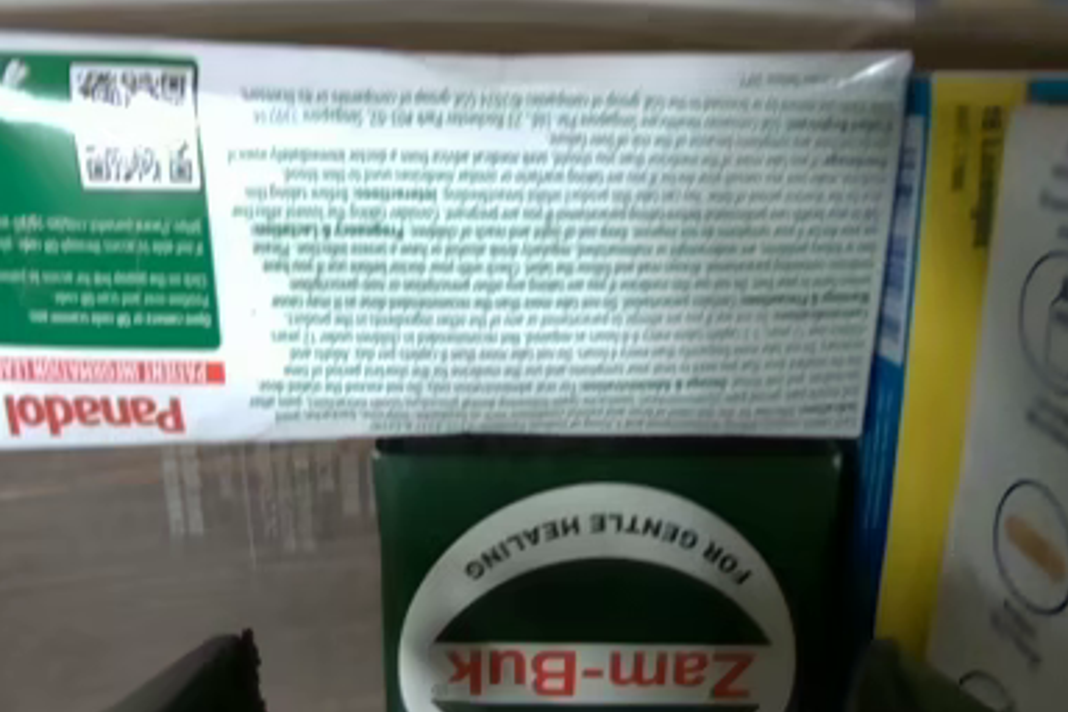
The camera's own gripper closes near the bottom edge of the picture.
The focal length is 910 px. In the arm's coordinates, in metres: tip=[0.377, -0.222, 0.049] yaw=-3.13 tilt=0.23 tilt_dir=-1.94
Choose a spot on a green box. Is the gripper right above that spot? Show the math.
Green box: at (604, 568)
Where the gripper would land: (534, 558)
Error right in the picture: about 0.009 m
Error up in the picture: about -0.001 m
Picture right, in the arm's axes = (cos(yaw), sin(yaw)) = (cos(-3.13), sin(-3.13)) = (-1.000, -0.012)
Picture up, in the arm's axes = (-sin(yaw), cos(yaw)) = (0.012, -1.000)
Move = error right * picture right + error up * picture up = 0.009 * (-1.000, -0.012) + (-0.001) * (0.012, -1.000) = (-0.009, 0.001) m
Target = tip + move = (0.377, -0.222) + (-0.009, 0.001) = (0.368, -0.221) m
Length of the move = sqrt((-0.009)^2 + 0.001^2) = 0.009 m
Lined up (within 0.02 m)? 0.009 < 0.02, so yes
